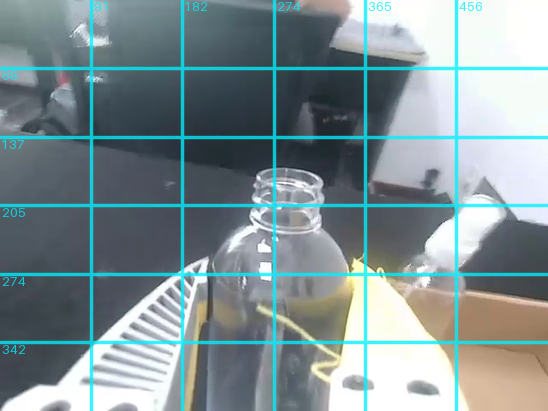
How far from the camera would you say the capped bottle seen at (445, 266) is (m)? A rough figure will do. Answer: 0.22 m
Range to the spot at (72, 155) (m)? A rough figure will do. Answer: 0.51 m
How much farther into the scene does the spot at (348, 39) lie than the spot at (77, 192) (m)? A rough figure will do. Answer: 1.25 m
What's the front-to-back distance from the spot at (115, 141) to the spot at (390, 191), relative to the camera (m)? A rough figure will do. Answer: 1.16 m
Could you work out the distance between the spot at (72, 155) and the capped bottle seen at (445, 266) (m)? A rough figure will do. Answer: 0.47 m
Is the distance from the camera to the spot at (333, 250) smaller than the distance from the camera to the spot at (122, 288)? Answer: yes
